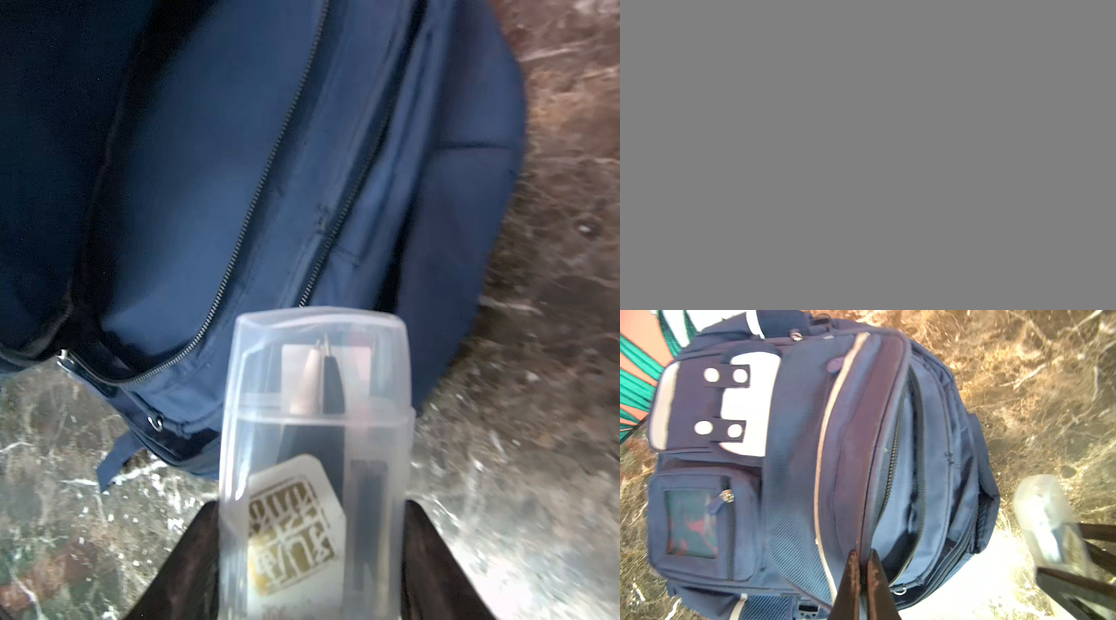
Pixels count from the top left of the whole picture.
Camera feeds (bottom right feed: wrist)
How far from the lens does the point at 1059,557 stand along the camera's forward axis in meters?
0.113

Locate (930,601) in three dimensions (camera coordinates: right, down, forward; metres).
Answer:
(0.092, 0.184, 0.241)

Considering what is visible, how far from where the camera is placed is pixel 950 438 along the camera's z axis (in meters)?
0.186

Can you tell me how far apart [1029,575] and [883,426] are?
287 millimetres

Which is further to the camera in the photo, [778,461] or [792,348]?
[792,348]

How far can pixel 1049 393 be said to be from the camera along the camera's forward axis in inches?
9.02

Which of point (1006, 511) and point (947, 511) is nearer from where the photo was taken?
point (947, 511)

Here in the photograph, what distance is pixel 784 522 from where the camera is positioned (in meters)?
0.149

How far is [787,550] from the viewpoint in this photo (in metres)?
0.146

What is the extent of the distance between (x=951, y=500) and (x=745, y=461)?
22.5 cm

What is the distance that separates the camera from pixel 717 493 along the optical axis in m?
0.201

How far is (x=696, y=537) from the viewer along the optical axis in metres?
0.210

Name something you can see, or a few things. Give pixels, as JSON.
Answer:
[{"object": "clear plastic pencil case", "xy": [1044, 514]}]

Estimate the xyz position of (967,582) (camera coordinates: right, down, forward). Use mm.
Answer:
(140, 155, 235)

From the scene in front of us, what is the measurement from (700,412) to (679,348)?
0.217 meters

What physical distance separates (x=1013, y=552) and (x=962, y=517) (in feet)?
0.381

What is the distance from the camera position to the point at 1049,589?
0.119m

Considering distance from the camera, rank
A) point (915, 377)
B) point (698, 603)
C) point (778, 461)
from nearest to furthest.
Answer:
point (778, 461), point (915, 377), point (698, 603)
